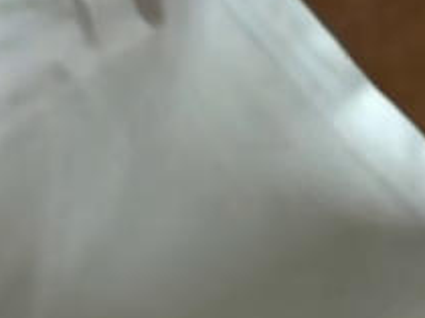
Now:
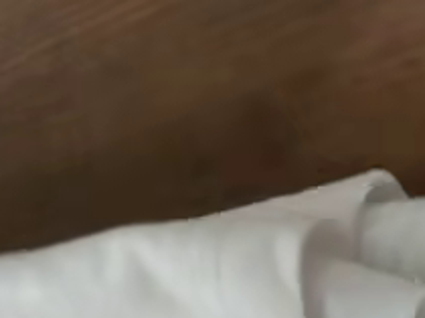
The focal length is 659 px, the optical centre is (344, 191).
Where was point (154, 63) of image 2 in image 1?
out of view
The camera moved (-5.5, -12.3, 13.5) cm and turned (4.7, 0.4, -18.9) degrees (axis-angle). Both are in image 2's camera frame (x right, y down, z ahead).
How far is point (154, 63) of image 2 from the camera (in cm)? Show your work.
Match in image 1: out of view, so can't triangulate
Depth by eye ≈ 13.7 cm
